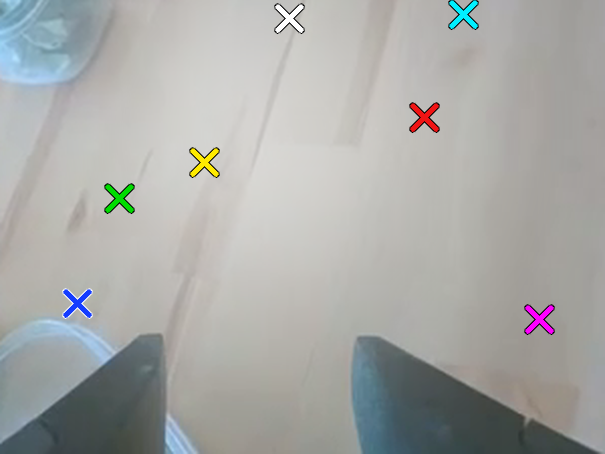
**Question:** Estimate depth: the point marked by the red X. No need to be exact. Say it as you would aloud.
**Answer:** Two hundred sixty-six millimetres

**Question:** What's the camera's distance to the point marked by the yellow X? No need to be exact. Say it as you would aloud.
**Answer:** Two hundred ninety millimetres

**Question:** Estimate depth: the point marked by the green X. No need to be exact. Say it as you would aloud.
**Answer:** Two hundred ninety-six millimetres

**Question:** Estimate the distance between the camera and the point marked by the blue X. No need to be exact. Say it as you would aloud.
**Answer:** Two hundred seventy-seven millimetres

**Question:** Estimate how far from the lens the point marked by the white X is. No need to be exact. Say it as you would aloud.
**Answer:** Three hundred eleven millimetres

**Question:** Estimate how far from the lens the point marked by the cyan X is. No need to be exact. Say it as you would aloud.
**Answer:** Two hundred eighty-two millimetres

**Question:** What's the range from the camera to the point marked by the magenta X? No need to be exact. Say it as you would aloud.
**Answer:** Two hundred twenty-one millimetres

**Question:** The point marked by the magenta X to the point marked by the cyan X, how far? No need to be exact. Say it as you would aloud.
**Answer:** One hundred thirty-two millimetres

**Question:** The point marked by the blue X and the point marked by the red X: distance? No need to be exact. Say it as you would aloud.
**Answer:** One hundred sixty-five millimetres

